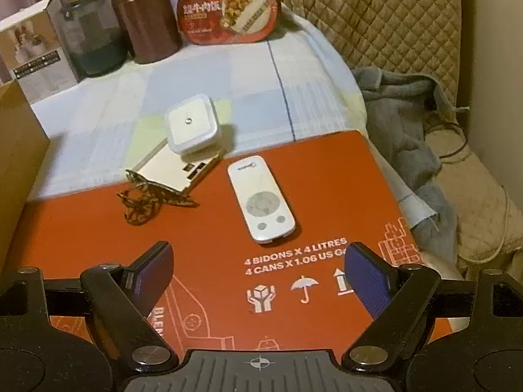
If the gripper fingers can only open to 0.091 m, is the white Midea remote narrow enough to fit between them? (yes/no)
Yes.

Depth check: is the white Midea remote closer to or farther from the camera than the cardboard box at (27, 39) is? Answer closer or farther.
Closer.

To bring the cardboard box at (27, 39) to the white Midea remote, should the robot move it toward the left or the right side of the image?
Right.

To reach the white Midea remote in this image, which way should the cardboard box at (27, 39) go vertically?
Down.

